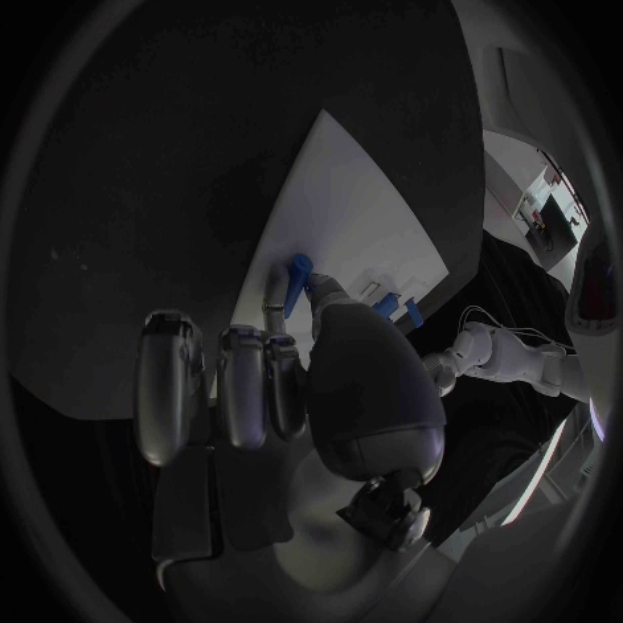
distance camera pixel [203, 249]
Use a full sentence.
The distance from the camera to pixel [203, 249] comes out to 9.2 cm.
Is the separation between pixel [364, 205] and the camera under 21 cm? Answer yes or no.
Yes.
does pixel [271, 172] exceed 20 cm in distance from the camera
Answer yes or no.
No.
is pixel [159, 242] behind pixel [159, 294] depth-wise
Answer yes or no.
No.
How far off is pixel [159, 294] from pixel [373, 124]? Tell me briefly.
The estimated distance from pixel [159, 294] to pixel [373, 124] is 15.9 cm.
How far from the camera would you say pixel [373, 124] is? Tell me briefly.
Along the camera's viewing axis, pixel [373, 124] is 7.2 cm out.
